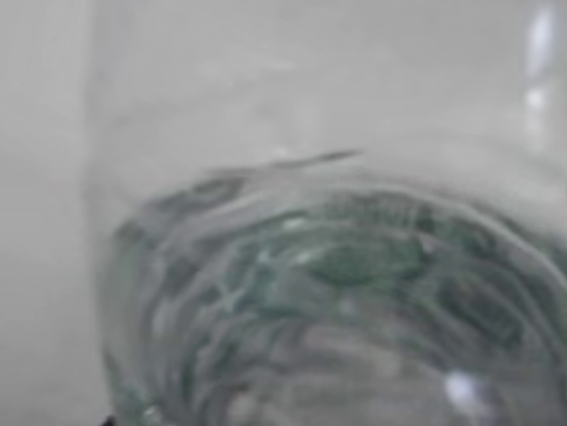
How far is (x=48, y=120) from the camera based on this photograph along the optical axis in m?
0.269

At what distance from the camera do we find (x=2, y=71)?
292mm

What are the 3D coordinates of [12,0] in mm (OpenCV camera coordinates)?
(-121, -95, 340)

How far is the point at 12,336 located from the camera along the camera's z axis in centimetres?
19.2

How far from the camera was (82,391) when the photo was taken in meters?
0.180

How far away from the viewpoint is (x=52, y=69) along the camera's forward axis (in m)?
0.299

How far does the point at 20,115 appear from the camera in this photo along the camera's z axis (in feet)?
0.888

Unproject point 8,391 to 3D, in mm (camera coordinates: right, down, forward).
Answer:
(-65, 42, 178)

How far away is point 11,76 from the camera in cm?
29.0

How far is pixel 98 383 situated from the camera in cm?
18.3

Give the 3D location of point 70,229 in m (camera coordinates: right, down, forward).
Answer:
(-0.064, 0.005, 0.226)

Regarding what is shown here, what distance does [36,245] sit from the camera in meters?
0.218
